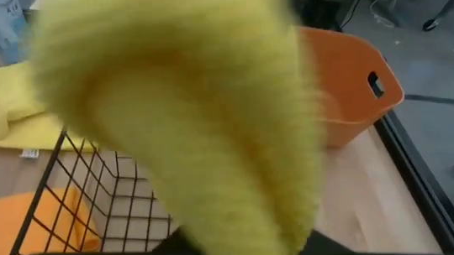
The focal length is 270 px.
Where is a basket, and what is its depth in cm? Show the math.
Position in the image: (360, 85)
Edge pixels: (321, 86), (390, 70)
Span in pixels = √((390 − 321)² + (86 − 70)²) = 71 px
True span ≈ 12.0 cm
Distance = focal length × true span / span in pixels = 270 × 12.0 / 71 = 45.6 cm
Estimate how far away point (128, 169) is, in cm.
38.2
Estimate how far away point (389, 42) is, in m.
2.511
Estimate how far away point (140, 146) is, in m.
0.065
